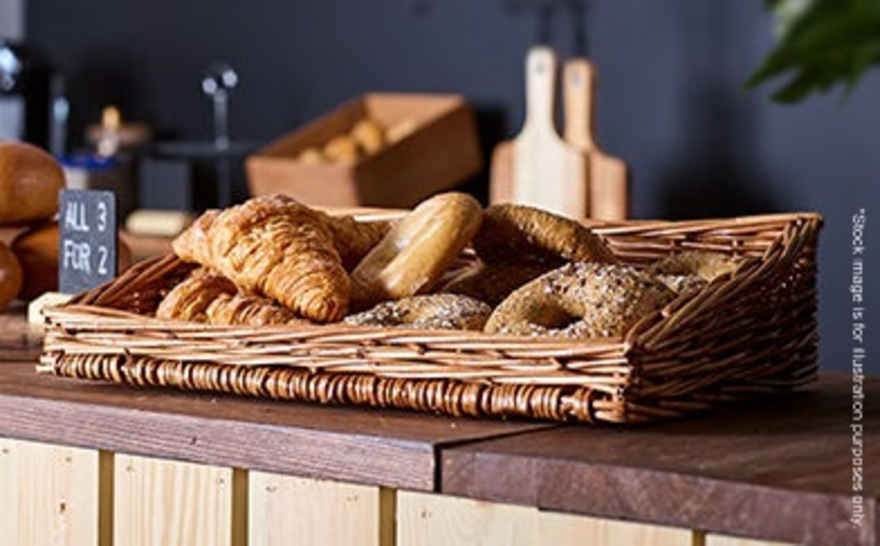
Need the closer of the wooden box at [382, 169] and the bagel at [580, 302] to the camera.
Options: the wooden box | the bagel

the bagel

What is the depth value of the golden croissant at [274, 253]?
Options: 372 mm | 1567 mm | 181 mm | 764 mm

1567 mm

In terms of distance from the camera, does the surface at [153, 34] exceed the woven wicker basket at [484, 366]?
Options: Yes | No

Yes

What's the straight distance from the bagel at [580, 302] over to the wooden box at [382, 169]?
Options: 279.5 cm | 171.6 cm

171.6 cm

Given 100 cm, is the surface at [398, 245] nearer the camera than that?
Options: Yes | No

No

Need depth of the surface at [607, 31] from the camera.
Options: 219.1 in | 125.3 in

125.3 in

